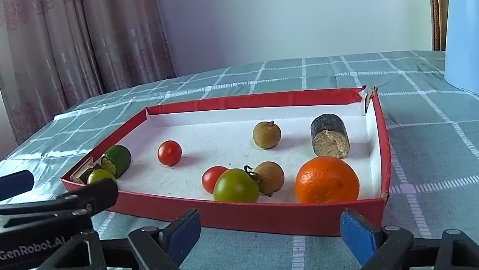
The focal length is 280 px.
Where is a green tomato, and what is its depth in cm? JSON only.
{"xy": [235, 187], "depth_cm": 19.9}
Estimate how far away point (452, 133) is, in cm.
26.1
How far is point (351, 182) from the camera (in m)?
0.180
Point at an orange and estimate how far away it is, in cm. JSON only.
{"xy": [327, 179], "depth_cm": 18.0}
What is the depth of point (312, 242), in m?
0.182
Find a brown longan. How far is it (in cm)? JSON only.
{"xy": [271, 177], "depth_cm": 22.5}
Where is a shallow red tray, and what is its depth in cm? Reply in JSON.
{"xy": [293, 219], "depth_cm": 17.6}
